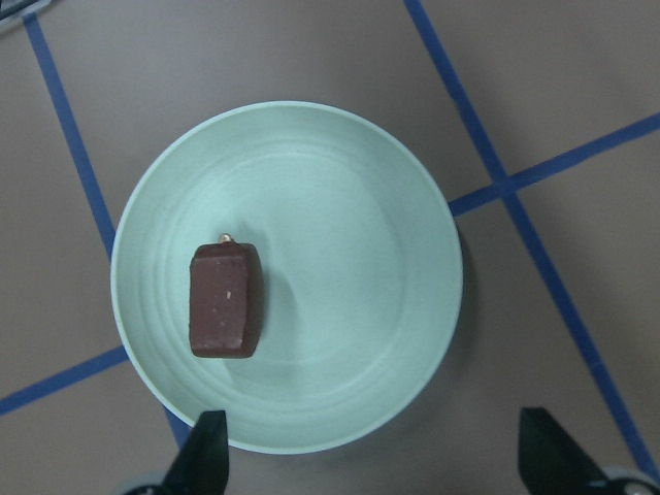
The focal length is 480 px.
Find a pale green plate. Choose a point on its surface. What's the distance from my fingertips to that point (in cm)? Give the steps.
Where the fingertips would meet: pixel (369, 420), depth ≈ 16.0 cm
Pale green plate: pixel (347, 219), depth ≈ 29.2 cm
Ahead = object depth - fingertip depth = 29.2 - 16.0 = 13.2 cm
Right of the fingertips ≈ -0.4 cm
Down from the fingertips ≈ -7.5 cm
Total distance = √(ahead² + right² + down²) = √(13.2² + (-0.4)² + (-7.5)²) = 15.2 cm
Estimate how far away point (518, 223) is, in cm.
29.1
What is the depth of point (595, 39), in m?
0.304
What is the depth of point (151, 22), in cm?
32.1
